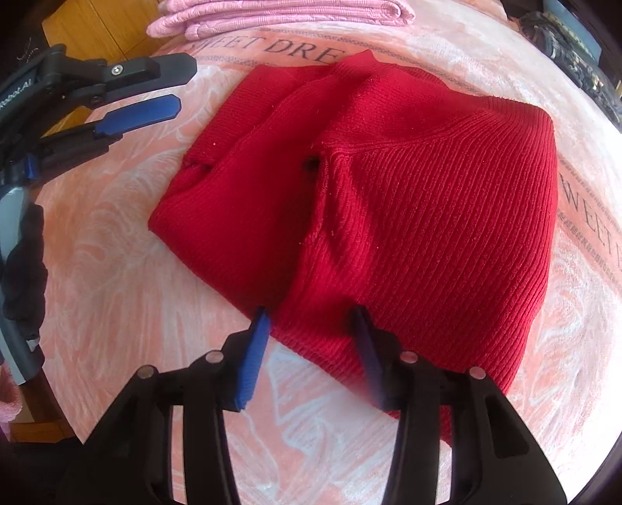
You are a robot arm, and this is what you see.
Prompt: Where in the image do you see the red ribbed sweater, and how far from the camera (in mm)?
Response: (x=407, y=218), 105 mm

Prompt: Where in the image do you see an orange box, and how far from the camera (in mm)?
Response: There isn't an orange box in this view.

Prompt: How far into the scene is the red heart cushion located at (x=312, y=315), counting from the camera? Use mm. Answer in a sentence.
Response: I don't see a red heart cushion.

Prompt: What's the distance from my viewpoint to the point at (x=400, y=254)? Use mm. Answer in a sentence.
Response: The point at (x=400, y=254) sits about 106 mm away.

